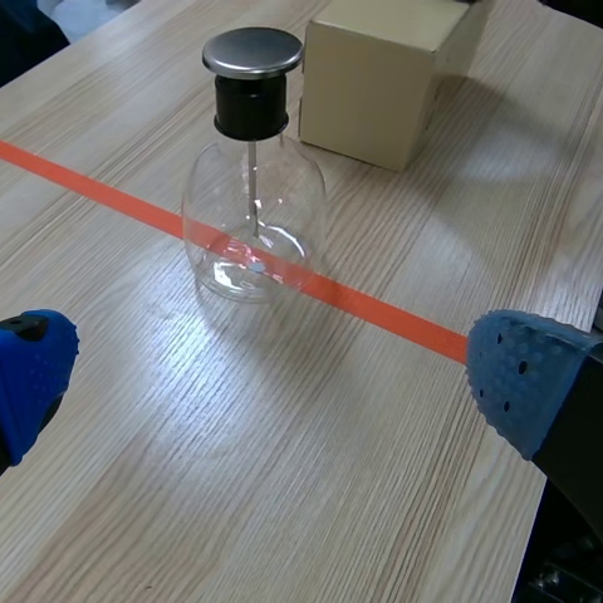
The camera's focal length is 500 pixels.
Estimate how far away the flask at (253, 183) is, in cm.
28.6
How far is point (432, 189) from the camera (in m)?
0.392
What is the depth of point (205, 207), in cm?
28.6
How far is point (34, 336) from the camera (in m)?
0.096
